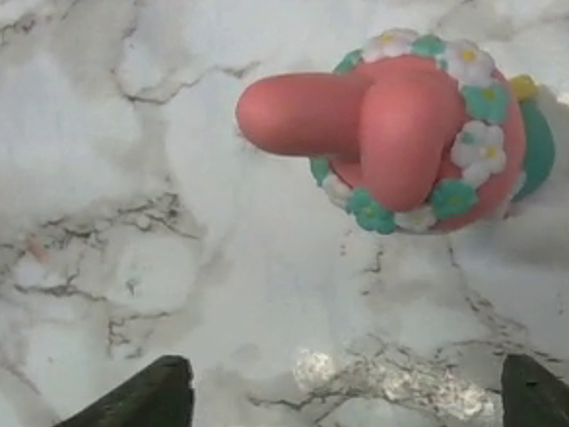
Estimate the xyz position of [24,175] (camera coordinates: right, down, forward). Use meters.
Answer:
(-0.093, -0.013, 0.290)

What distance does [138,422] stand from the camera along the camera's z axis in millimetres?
117

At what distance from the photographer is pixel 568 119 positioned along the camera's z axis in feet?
0.58

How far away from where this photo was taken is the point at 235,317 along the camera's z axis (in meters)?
0.23

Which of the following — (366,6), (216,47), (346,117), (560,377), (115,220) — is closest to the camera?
(346,117)

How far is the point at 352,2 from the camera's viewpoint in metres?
0.21

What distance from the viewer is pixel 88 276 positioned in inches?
10.64

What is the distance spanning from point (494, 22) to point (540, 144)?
1.42 inches

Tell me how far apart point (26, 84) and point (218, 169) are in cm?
9.5

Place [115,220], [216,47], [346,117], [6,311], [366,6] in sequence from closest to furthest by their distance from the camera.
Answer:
[346,117] < [366,6] < [216,47] < [115,220] < [6,311]

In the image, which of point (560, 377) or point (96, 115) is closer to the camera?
point (560, 377)

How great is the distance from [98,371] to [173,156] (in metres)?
0.08

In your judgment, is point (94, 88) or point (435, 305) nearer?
point (435, 305)

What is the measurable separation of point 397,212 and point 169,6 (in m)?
0.14

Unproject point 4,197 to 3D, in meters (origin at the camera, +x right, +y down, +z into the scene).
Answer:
(-0.102, -0.005, 0.297)

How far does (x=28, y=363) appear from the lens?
28.8 cm

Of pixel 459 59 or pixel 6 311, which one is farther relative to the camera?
pixel 6 311

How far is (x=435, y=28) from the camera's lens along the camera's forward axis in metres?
0.20

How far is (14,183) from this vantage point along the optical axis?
0.29 metres

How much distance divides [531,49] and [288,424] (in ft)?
0.40

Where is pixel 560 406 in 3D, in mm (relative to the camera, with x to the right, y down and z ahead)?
(41, 29, 108)

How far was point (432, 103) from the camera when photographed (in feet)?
0.43

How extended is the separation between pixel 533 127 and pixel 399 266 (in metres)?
0.05
